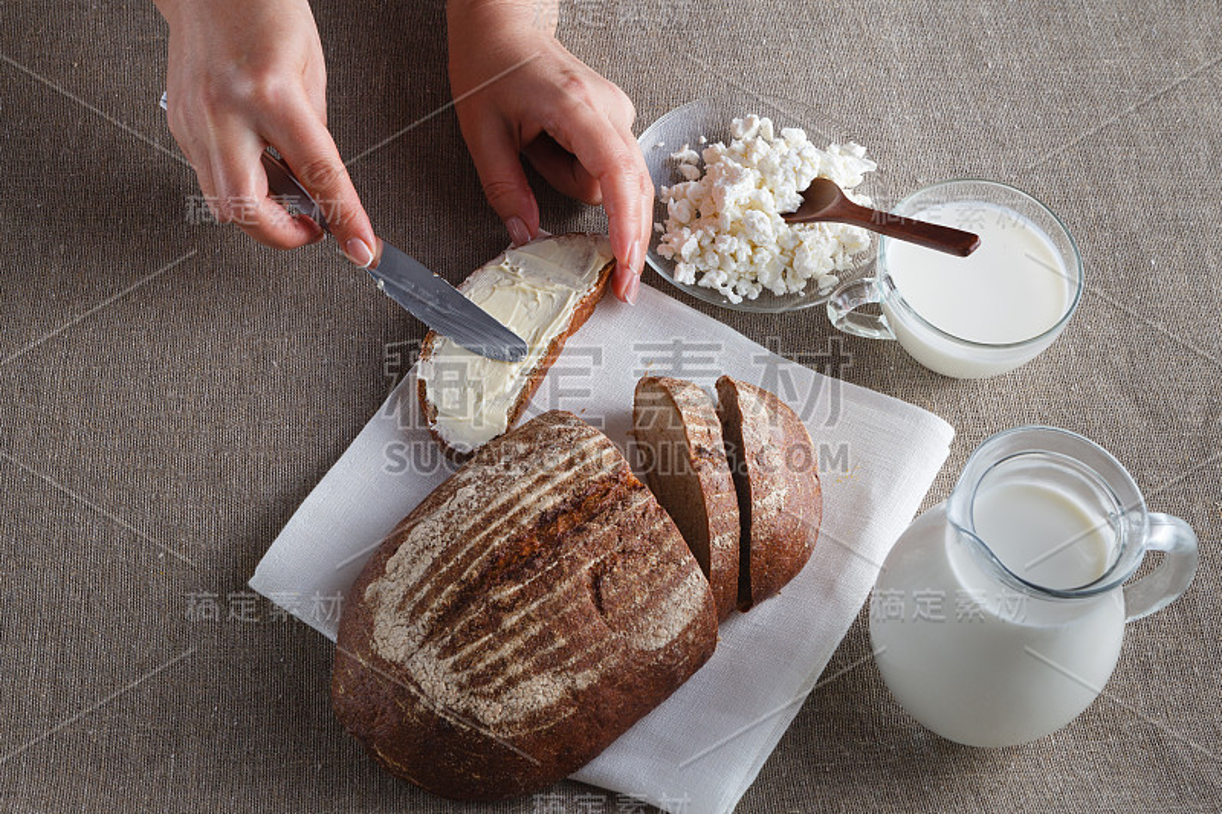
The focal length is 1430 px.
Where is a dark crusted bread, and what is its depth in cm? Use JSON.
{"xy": [521, 617], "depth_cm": 62.5}
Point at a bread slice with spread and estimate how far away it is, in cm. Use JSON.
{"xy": [529, 310], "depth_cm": 72.7}
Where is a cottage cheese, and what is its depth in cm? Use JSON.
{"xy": [750, 211], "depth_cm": 72.3}
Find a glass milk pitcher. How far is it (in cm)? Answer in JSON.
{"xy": [1022, 588], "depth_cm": 57.6}
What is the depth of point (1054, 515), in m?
0.612
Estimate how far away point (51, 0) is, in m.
0.813
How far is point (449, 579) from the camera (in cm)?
63.5
